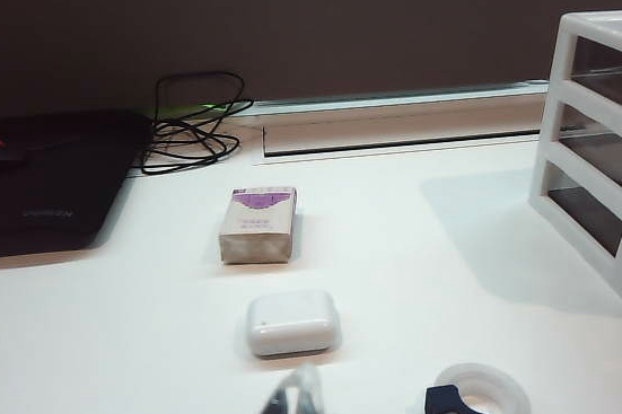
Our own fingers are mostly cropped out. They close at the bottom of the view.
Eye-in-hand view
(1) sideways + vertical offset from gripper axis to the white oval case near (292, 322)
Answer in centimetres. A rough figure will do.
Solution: left by 2; down by 13
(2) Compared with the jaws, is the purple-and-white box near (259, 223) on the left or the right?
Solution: left
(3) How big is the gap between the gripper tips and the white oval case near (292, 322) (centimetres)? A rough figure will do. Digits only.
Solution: 21
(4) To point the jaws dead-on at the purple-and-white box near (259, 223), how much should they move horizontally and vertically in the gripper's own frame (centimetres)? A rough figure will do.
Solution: left by 6; down by 12
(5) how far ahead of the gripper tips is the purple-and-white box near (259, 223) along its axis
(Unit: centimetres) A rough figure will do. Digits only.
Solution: 27
